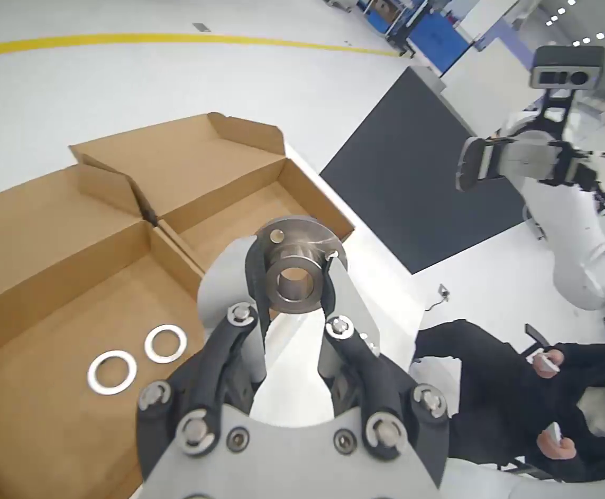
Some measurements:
How far apart are the spot at pixel (363, 251) and the spot at pixel (538, 361) in real space, point to point? A rough figure will do. -> ~98 centimeters
Depth to the spot at pixel (405, 345), please. A rough figure will do. -> ~56 centimeters
So how far away from us is the round metal flange seen at (301, 240) in this picture? A rough figure will do. -> ~13 centimeters
